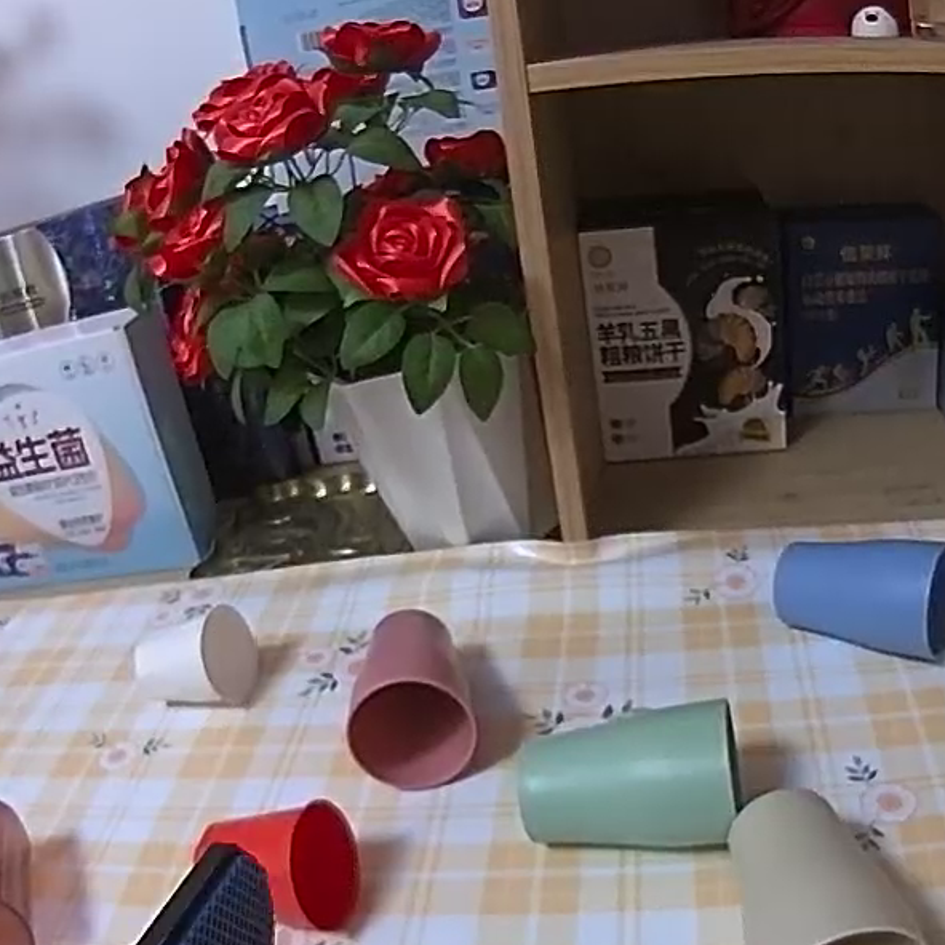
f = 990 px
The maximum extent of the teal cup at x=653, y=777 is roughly 10.7 centimeters.
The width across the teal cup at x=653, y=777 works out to 6.4 centimeters.
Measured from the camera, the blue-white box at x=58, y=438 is 77.2 centimeters away.
